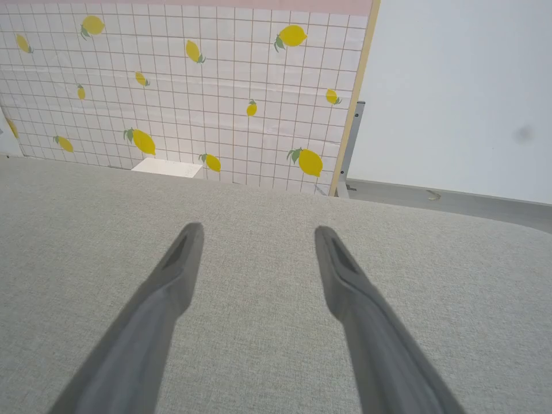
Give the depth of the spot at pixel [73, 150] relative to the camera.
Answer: 41.0 in
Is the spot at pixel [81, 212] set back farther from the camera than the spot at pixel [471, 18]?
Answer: No
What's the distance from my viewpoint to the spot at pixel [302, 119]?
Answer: 34.8 in
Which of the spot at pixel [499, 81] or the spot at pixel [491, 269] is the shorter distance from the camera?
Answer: The spot at pixel [491, 269]
